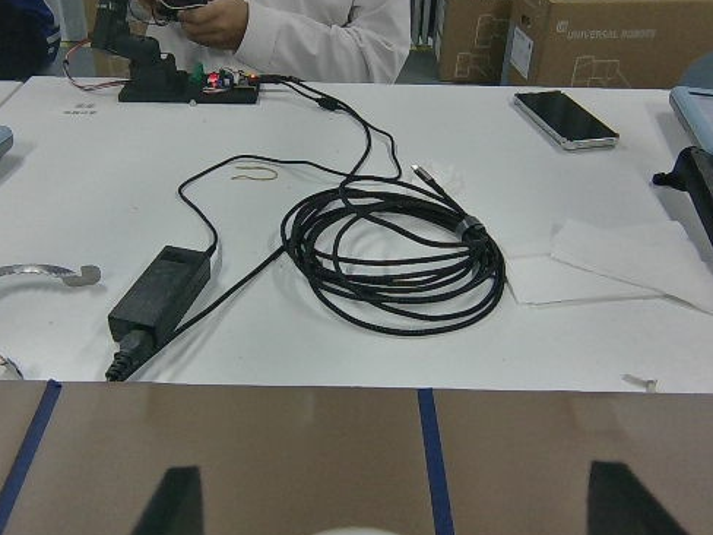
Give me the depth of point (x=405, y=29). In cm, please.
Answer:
124.7 centimeters
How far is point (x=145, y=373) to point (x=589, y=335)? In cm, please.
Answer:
37.7 centimeters
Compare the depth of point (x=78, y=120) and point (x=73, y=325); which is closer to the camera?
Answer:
Point (x=73, y=325)
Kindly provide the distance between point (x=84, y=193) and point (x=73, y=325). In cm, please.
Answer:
22.4 centimeters
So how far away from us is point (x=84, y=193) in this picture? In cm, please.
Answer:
75.9 centimeters
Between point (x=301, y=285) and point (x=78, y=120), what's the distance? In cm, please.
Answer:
46.9 centimeters
